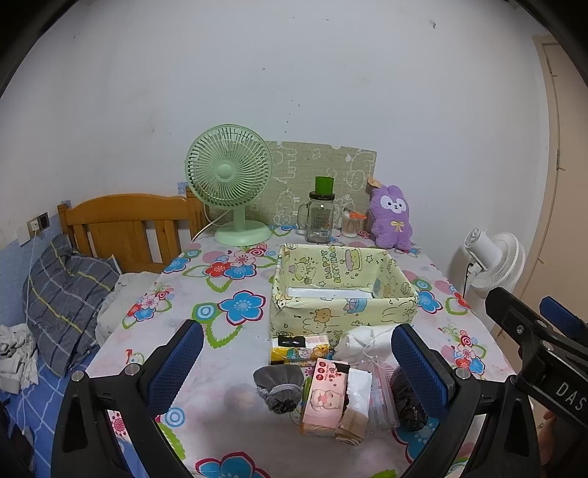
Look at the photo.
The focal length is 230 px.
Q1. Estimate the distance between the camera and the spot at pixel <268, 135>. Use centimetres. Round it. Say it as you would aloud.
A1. sixty-four centimetres

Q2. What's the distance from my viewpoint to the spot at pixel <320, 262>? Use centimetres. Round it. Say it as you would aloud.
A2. forty centimetres

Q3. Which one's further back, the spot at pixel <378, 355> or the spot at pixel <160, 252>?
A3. the spot at pixel <160, 252>

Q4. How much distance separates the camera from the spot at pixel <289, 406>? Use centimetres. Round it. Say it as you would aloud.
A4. twenty-one centimetres

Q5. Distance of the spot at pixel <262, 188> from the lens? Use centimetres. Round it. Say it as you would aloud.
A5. fifty-four centimetres

